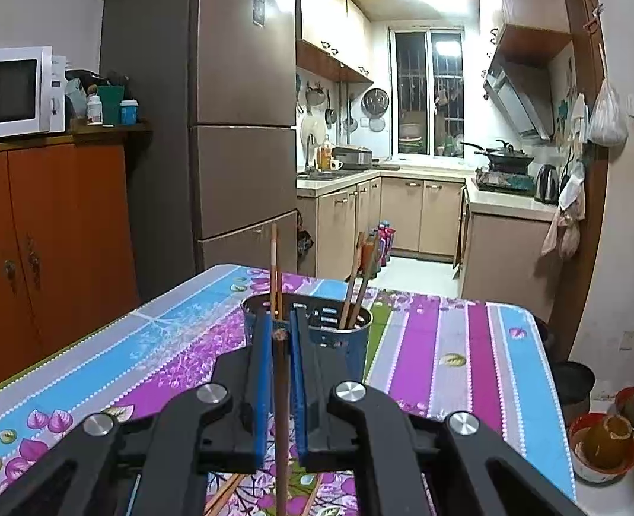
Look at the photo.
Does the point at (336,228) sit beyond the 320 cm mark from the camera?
No

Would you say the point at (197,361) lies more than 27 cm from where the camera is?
Yes

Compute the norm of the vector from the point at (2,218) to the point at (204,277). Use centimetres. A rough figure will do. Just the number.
57

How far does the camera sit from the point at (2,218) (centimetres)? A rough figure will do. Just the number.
66

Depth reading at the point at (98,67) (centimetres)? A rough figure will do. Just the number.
114

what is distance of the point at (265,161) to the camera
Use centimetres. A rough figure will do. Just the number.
126

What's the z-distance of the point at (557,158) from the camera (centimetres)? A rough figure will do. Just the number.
167

